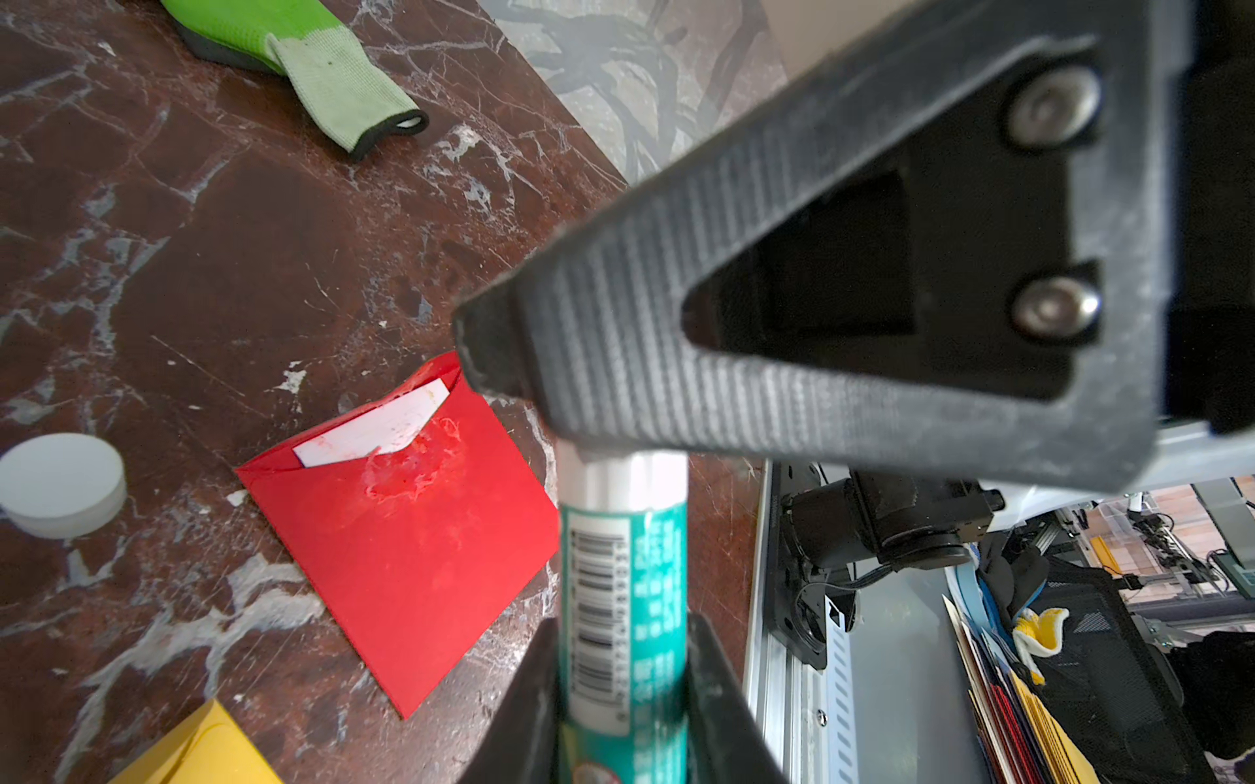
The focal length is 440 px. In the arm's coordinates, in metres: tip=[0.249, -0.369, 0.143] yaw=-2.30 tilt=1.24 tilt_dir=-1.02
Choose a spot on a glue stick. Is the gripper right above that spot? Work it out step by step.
Glue stick: pixel (625, 611)
Going straight down, the gripper lands at: (416, 693)
Error right in the picture ≈ -0.024 m, ignoring height (the point only appears right of the landing spot because of the viewpoint)
Error up in the picture ≈ -0.003 m
Picture right, in the arm's axes = (cos(yaw), sin(yaw)) = (cos(-2.30), sin(-2.30)) = (-0.666, -0.746)
Picture up, in the arm's axes = (-sin(yaw), cos(yaw)) = (0.746, -0.666)
Move = error right × picture right + error up × picture up = -0.024 × (-0.666, -0.746) + (-0.003) × (0.746, -0.666) = (0.014, 0.020) m
Goal = tip + move = (0.249, -0.369) + (0.014, 0.020) = (0.263, -0.349) m
Distance to move = √(0.014² + 0.020²) = 0.024 m
Lined up (within 0.02 m)? 0.024 ≥ 0.02, so no
